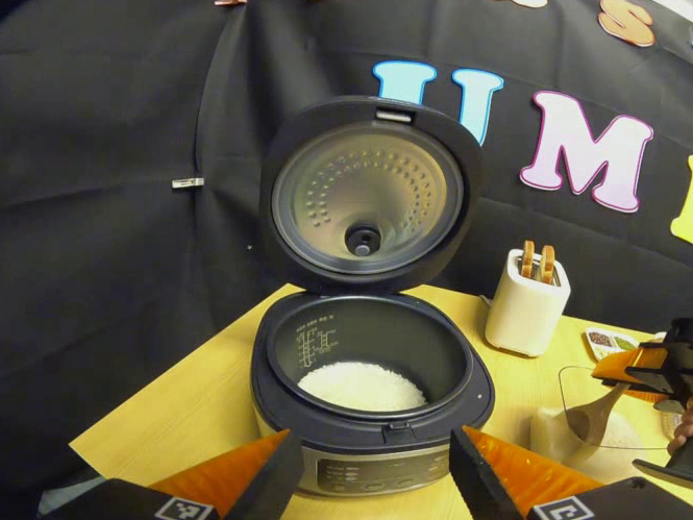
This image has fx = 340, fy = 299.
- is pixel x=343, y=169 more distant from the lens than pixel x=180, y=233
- No
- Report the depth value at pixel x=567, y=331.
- Pixel x=567, y=331 sits about 0.647 meters away.
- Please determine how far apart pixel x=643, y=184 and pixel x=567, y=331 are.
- Straight line: 0.514 meters.
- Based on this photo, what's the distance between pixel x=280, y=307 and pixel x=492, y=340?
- 0.426 meters or so.
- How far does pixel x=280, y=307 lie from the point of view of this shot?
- The camera is 0.390 meters from pixel x=280, y=307.
